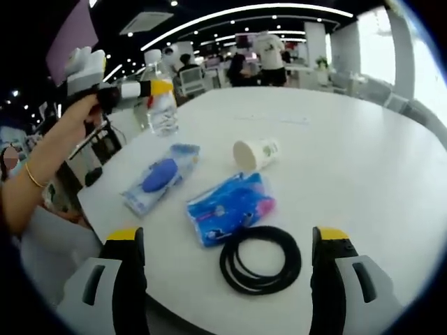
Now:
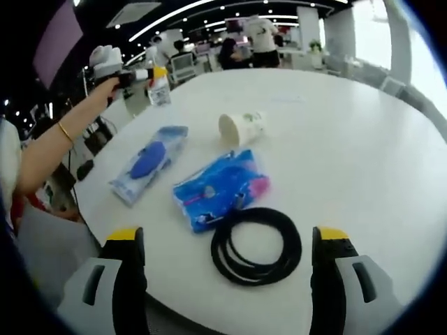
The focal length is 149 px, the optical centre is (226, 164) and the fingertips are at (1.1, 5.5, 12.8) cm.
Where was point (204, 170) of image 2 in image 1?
[216, 190]
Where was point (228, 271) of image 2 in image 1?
[234, 281]
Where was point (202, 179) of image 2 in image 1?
[214, 199]
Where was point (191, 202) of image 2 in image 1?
[202, 218]
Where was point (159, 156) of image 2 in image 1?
[171, 173]
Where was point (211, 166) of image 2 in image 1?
[222, 186]
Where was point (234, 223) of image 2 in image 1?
[241, 240]
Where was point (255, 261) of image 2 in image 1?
[259, 273]
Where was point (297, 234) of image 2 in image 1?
[298, 249]
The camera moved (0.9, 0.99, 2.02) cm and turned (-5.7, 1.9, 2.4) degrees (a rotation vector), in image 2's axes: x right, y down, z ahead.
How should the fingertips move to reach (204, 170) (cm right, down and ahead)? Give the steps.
Same point in image 1: (216, 190)
Lens distortion: small
Without the rotation = (216, 190) rotated by (5.7, -1.9, -2.4) degrees = (212, 175)
Shift in x = 212 − 204 = 8 px, too small to triangulate
Estimated depth ≈ 24.8 cm
Right of the camera = (x − centre x) × depth / focal length = (204 − 226) × 24.8 / 149 = -3.7 cm
Down from the camera = (y − centre y) × depth / focal length = (170 − 164) × 24.8 / 149 = 1.0 cm
From the fingertips = (right, down, depth) − fingertips = (-3.7, 1.0, 24.8) − (1.1, 5.5, 12.8) = (-4.8, -4.5, 12.0) cm
If I closed now, would that point be between the fingertips? no
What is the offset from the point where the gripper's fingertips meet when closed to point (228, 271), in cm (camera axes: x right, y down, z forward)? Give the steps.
Same point in image 1: (234, 281)
Lens distortion: too large to triangulate
Estimated depth ≈ 13.7 cm
Right of the camera ≈ 0.3 cm
Down from the camera ≈ 12.1 cm
From the fingertips = (right, down, depth) − fingertips = (0.3, 12.1, 13.7) − (1.1, 5.5, 12.8) = (-0.8, 6.6, 0.9) cm
If I closed now, would that point be between the fingertips? no
